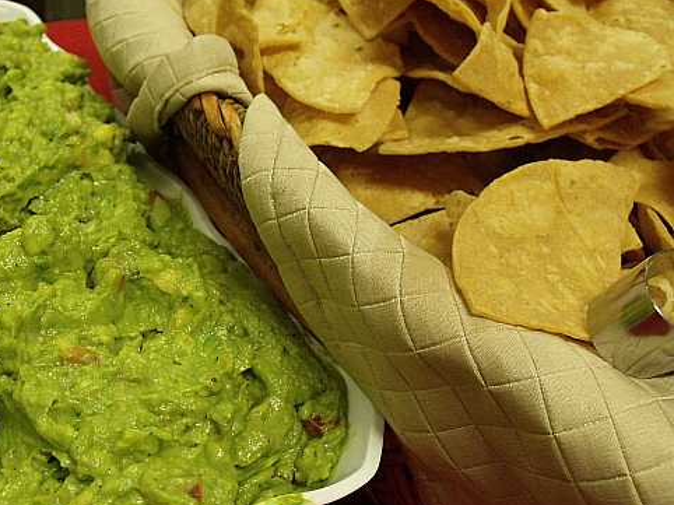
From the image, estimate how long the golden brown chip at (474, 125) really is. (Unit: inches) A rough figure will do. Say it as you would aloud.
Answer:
four inches
